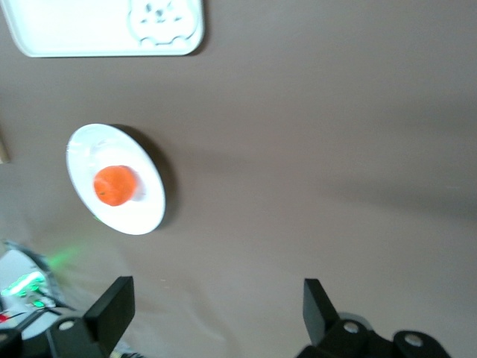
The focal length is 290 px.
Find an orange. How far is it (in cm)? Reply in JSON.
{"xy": [114, 185], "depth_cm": 50.2}
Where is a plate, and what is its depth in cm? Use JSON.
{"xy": [142, 216], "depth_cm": 55.4}
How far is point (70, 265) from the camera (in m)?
0.78
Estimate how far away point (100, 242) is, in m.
0.67
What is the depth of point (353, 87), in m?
0.33
